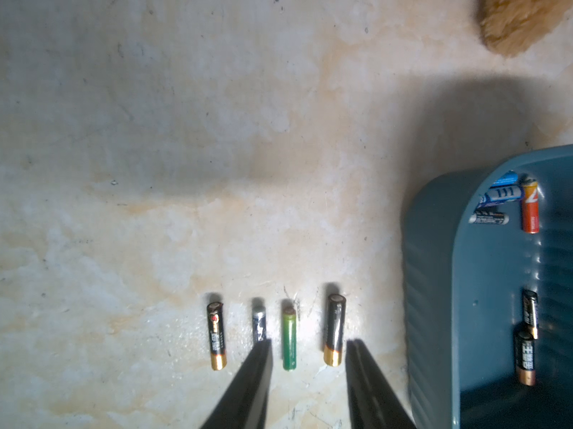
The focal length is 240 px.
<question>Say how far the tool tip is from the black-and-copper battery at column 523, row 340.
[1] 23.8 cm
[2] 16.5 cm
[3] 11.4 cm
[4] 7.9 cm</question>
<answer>[1] 23.8 cm</answer>
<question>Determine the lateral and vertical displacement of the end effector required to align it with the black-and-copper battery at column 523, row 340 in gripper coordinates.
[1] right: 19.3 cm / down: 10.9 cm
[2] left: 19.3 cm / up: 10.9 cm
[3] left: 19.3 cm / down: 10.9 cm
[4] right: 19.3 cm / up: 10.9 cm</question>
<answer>[1] right: 19.3 cm / down: 10.9 cm</answer>
